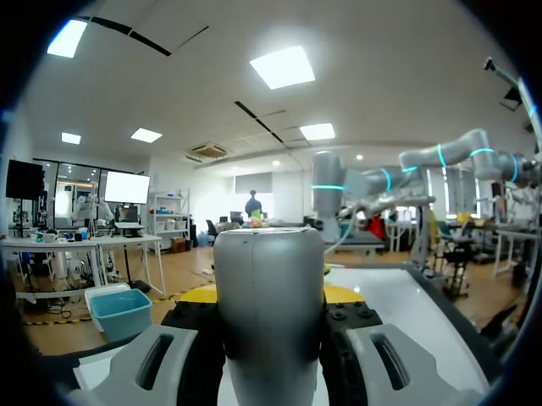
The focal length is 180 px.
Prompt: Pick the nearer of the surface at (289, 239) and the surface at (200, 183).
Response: The surface at (289, 239)

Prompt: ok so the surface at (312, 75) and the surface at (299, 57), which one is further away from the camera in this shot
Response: The surface at (312, 75)

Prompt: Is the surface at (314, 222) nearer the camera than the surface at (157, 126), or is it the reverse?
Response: The surface at (314, 222)

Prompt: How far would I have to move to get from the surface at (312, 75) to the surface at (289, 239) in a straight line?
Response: 7.4 feet

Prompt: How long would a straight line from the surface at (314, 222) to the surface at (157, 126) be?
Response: 11.3 feet

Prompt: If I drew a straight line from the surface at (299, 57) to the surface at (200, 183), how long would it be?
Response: 15.5 feet

